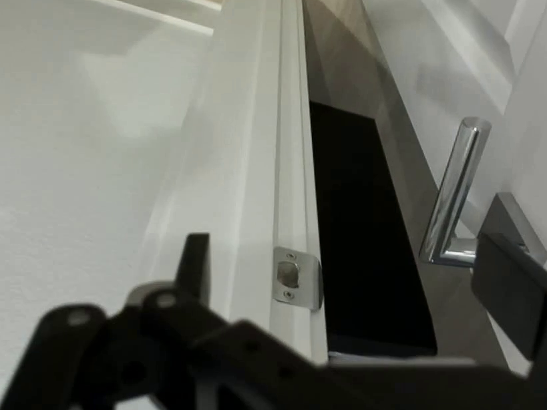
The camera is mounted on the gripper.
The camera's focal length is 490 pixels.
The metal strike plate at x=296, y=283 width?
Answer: 3.8 cm.
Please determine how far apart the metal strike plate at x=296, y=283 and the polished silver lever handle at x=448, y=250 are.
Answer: 11.2 cm.
